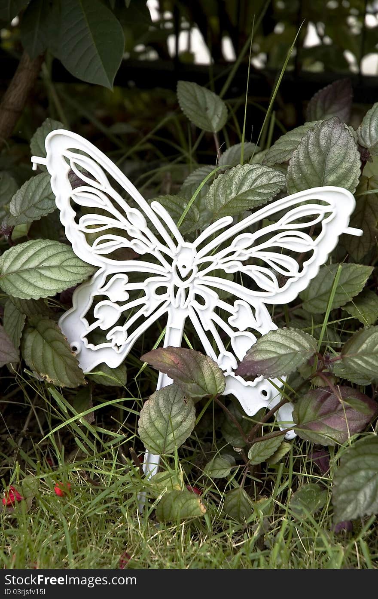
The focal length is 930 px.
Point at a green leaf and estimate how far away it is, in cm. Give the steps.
Position in the image: (277, 353)
Opposite edges: (235, 371), (315, 339)
Span in pixels = sqrt((315 - 235)^2 + (371 - 339)^2) = 86 px
Physical span: about 7.4 cm
Distance from the camera = focal length * physical span / span in pixels = 930 * 7.4 / 86 = 80.0 cm
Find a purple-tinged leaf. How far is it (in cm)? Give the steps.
Position in the image: (188, 370)
Opposite edges: (148, 351), (224, 387)
Span in pixels = sqrt((224 - 148)^2 + (387 - 351)^2) = 84 px
Physical span: about 7.4 cm
Distance from the camera = focal length * physical span / span in pixels = 930 * 7.4 / 84 = 81.9 cm
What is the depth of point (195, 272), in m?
0.832
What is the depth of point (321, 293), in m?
0.881
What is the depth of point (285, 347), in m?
0.800
